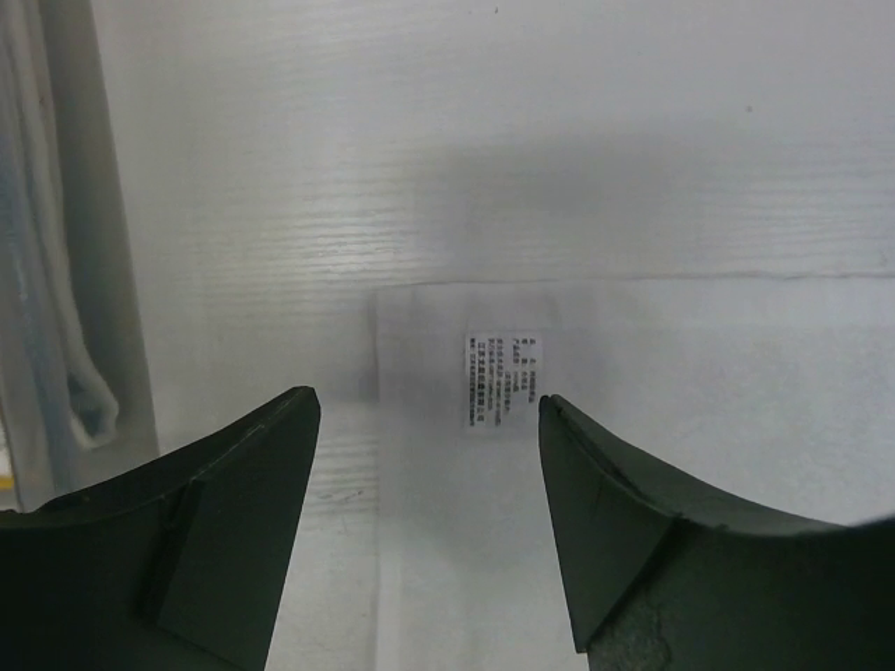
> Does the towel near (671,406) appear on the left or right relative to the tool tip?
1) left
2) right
2)
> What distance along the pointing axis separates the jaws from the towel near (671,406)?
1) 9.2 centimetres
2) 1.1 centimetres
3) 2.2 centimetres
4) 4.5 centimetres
3)
